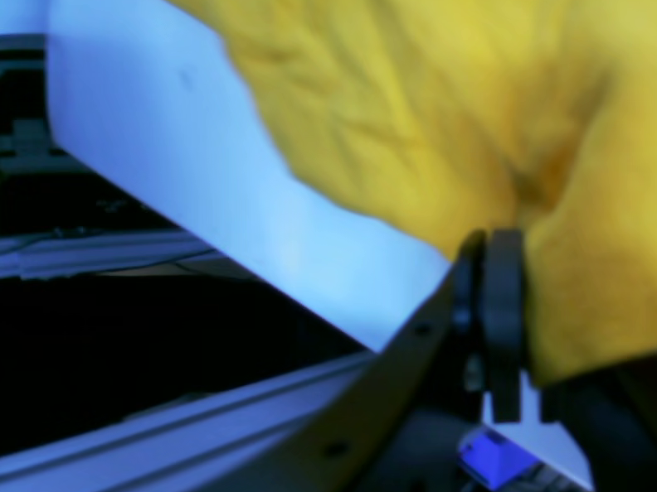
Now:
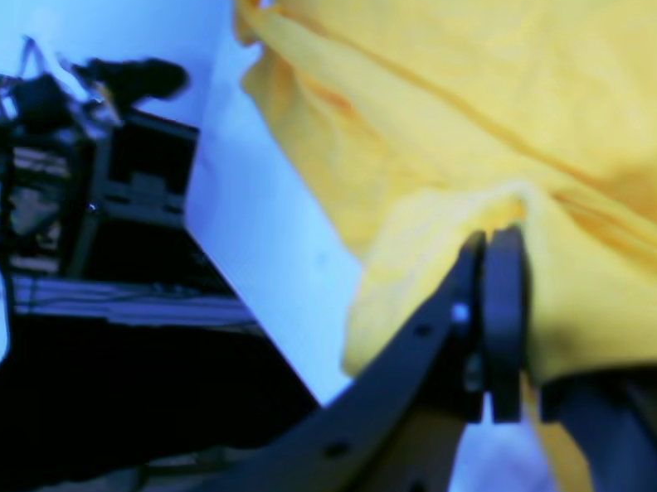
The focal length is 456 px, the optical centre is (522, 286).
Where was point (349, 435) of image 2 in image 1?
on the gripper
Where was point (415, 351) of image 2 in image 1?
on the gripper
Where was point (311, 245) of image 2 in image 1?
[181, 72]
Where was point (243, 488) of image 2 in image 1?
on the gripper
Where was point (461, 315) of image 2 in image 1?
on the gripper
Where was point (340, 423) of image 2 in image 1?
on the gripper
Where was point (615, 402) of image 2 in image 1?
on the gripper
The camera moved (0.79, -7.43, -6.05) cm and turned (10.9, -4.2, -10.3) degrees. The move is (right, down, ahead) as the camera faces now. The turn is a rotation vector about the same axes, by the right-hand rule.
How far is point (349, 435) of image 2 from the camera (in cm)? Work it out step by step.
Match in image 1: it moves with the camera, so can't triangulate
Depth ≈ 6.0 cm
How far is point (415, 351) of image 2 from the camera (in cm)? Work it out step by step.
Match in image 1: it moves with the camera, so can't triangulate
Depth ≈ 7.8 cm
